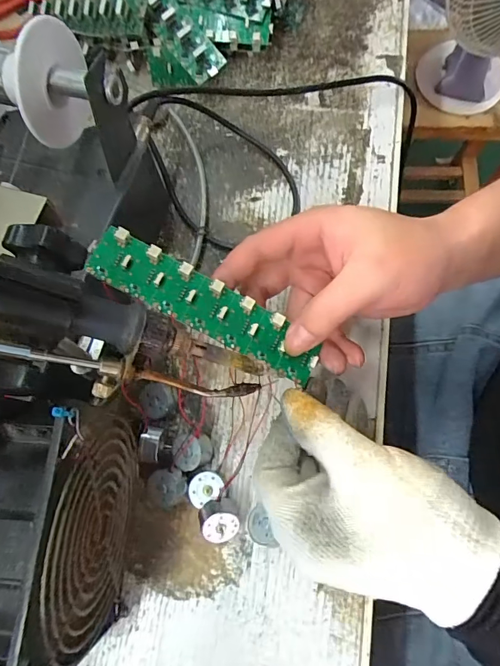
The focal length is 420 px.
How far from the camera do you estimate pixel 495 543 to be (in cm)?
18.0

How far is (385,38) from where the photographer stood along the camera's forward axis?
0.38 meters

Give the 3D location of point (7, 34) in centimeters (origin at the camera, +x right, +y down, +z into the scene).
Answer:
(-23.0, -28.4, 40.3)

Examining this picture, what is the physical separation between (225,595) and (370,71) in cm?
42.5

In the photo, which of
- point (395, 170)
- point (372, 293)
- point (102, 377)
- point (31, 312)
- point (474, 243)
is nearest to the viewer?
point (31, 312)

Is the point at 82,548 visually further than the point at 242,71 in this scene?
No

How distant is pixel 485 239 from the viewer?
0.25 meters

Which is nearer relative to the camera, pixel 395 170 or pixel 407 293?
pixel 407 293

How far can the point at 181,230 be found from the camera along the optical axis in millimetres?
338

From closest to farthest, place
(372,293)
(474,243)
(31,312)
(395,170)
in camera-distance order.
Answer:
1. (31,312)
2. (372,293)
3. (474,243)
4. (395,170)

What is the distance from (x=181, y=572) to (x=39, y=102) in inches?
11.47

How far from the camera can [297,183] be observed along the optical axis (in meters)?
0.35

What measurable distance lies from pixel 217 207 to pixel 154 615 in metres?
0.29

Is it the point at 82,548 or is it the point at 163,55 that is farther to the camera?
the point at 163,55

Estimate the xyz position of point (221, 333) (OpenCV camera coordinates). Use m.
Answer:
(-0.016, 0.000, 0.239)

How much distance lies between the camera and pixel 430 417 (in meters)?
0.40

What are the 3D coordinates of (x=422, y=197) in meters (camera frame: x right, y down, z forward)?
(0.422, -0.330, 1.037)

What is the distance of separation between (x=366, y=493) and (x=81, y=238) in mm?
217

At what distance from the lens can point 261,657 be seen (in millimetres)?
252

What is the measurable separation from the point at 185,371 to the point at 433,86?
2.278 feet

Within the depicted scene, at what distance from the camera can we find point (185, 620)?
0.26 meters

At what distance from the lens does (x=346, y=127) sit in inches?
14.08

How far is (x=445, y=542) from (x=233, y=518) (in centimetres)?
12.4
